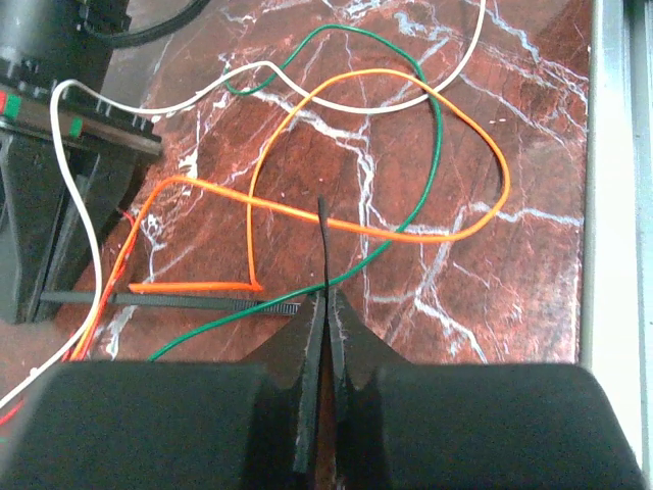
What's farther from the viewpoint: the surface at <258, 20> or the aluminium rail?

the surface at <258, 20>

camera to the surface at <124, 330> distance pls

16.9 cm

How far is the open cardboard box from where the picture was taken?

not in view

Report the point-to-point distance between the surface at <315, 134> and the surface at <596, 350>.

14.3 cm

